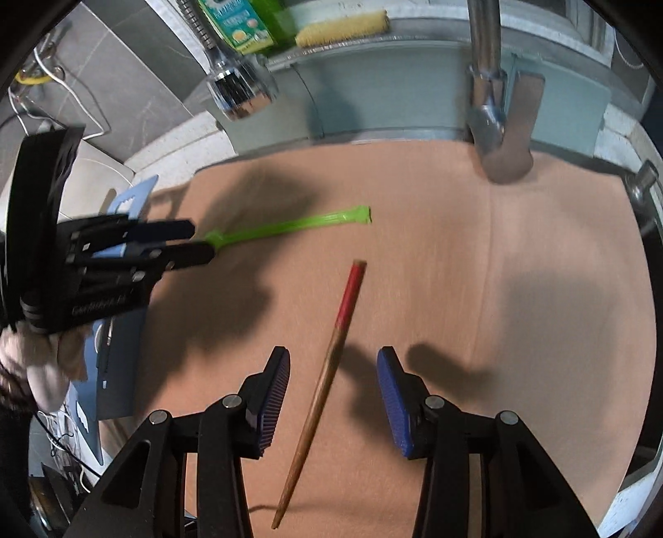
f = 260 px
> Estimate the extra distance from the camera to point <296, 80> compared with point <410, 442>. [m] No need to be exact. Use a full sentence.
Compared with point <410, 442>, point <296, 80> is farther from the lens by 0.14 m.
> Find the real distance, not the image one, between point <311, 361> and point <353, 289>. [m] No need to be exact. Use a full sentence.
From point <311, 361> to point <353, 289> it is 0.06 m.
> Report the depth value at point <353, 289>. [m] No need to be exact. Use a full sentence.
The distance between the camera and point <353, 289> comes out to 0.17 m.
